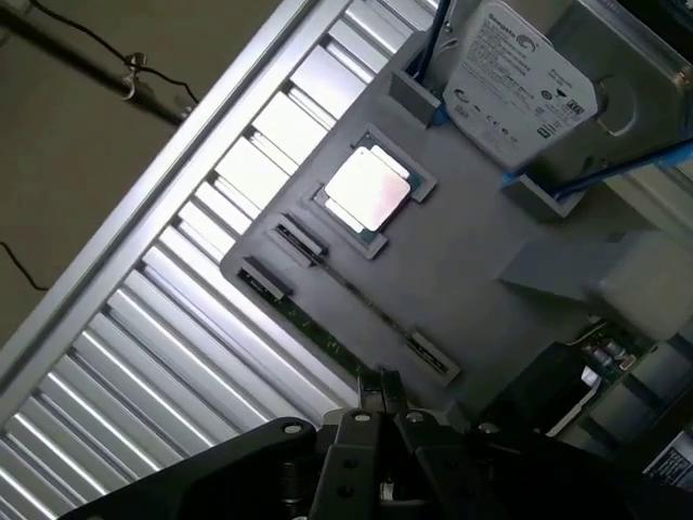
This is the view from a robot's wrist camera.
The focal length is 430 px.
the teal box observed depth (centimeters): Not in the image.
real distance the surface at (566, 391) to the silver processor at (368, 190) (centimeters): 15.2
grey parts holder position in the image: (475, 232)
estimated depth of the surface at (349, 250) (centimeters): 27.7
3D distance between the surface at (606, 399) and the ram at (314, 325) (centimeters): 20.0
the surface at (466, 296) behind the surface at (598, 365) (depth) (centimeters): 6.9
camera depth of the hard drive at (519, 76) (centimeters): 17.8
